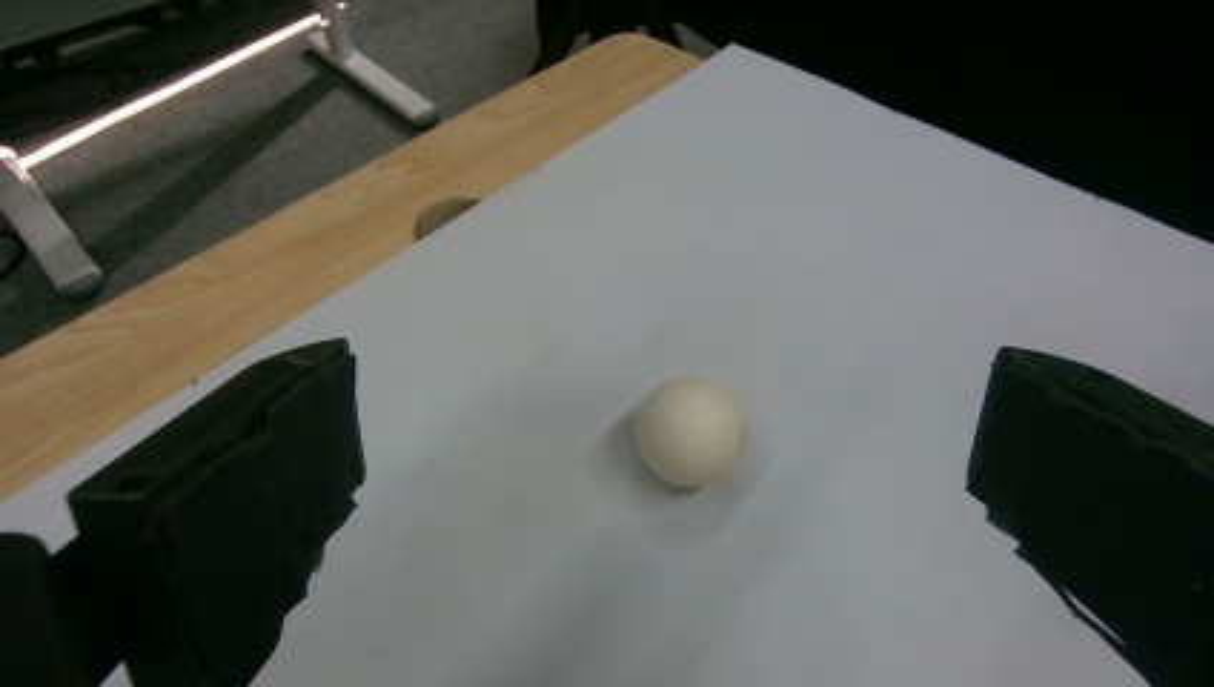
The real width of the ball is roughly 0.04 m.
